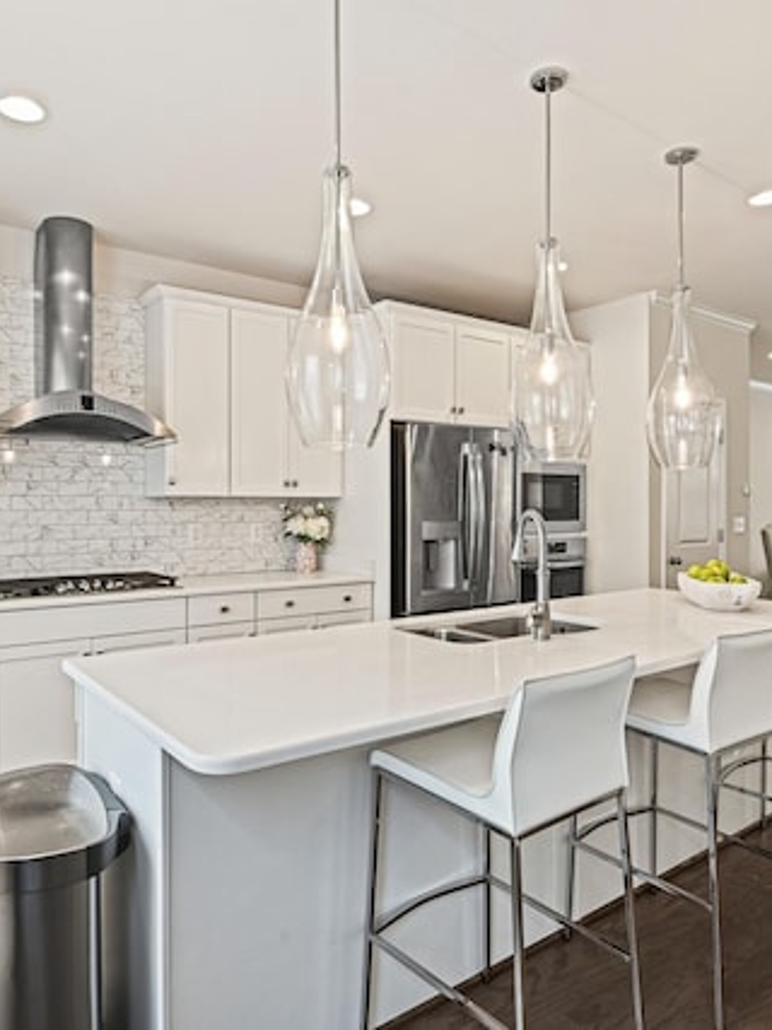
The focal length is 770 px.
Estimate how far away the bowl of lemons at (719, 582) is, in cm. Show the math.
Opposite edges: (686, 568), (751, 606)
Physical size ≈ 29.2 cm
Apparent size = √((751 − 686)² + (606 − 568)²) = 75 px
Depth = focal length × physical size ÷ apparent size = 770 × 29.2 ÷ 75 = 299.8 cm
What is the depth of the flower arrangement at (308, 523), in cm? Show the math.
Opposite edges: (281, 523), (333, 523)
Physical size ≈ 29.3 cm
Apparent size = 333 − 281 = 52 px
Depth = focal length × physical size ÷ apparent size = 770 × 29.3 ÷ 52 = 433.9 cm
